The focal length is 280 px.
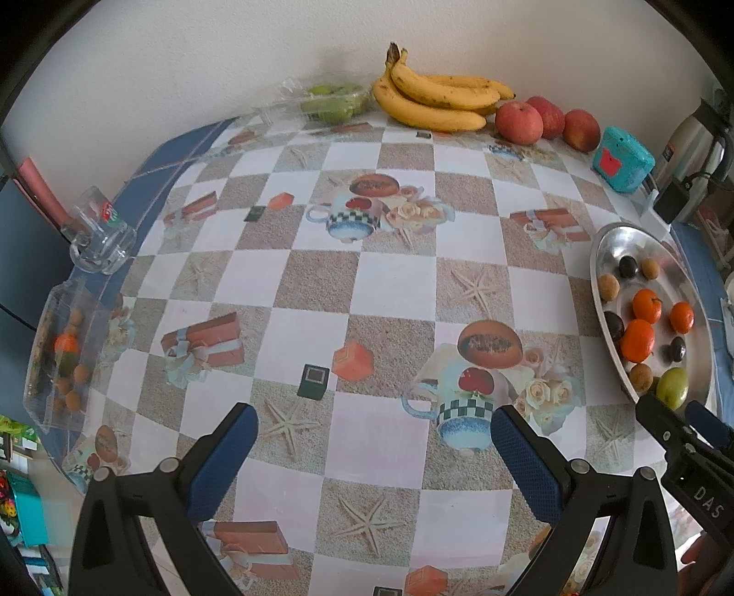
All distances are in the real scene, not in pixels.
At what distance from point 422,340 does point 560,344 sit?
120mm

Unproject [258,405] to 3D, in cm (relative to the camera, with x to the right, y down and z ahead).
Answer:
(-8.6, 6.2, 19.5)

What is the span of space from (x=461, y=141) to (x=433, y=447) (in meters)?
0.367

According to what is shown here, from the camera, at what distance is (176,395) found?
7.90 inches

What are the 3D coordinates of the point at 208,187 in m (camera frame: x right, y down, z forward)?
(-0.227, -0.189, 0.311)

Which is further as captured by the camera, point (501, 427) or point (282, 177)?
point (282, 177)

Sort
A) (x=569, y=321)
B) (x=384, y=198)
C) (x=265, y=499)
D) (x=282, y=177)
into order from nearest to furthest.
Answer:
(x=265, y=499) < (x=569, y=321) < (x=384, y=198) < (x=282, y=177)

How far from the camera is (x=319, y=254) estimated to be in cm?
24.8

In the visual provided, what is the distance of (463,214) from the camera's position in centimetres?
25.7

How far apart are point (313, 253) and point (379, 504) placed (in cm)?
21.4

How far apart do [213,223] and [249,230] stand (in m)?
0.062

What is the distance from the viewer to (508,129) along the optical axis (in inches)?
11.66

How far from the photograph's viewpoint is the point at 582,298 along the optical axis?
0.212 m

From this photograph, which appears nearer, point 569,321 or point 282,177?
point 569,321

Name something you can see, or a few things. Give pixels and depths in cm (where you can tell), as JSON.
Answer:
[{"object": "tray", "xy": [606, 243], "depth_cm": 20.9}, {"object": "glass mug", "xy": [99, 229]}]

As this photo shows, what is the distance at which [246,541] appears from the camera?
150mm

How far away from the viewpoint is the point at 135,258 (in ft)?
0.915

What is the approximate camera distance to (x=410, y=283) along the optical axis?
0.229 meters
